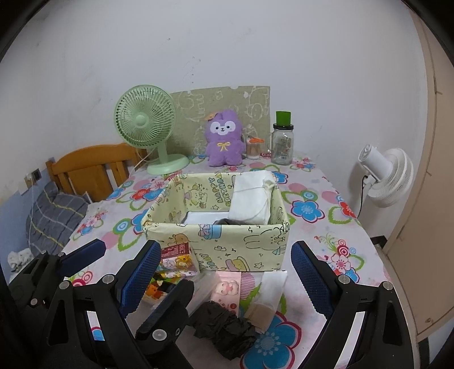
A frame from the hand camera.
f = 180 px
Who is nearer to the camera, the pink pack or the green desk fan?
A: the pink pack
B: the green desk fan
A
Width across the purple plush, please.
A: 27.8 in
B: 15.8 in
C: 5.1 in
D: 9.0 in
C
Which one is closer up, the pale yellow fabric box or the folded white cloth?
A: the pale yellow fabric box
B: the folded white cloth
A
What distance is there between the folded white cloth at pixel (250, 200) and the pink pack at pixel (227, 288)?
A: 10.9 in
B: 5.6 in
B
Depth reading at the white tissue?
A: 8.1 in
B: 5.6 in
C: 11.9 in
A
